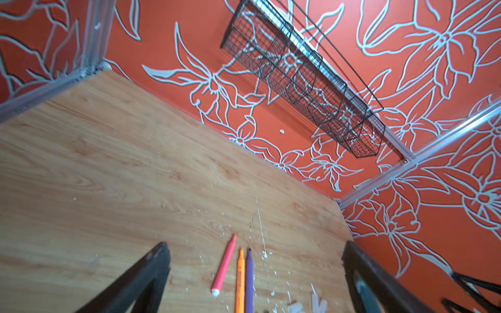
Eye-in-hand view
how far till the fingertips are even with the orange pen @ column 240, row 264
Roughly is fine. About 18 cm.
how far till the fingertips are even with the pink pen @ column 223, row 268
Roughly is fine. About 16 cm.
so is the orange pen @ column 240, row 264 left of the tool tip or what Yes
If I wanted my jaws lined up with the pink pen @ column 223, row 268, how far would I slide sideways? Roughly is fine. 6 cm left.
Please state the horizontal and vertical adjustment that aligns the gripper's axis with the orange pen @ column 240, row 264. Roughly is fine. 3 cm left, then 29 cm down.
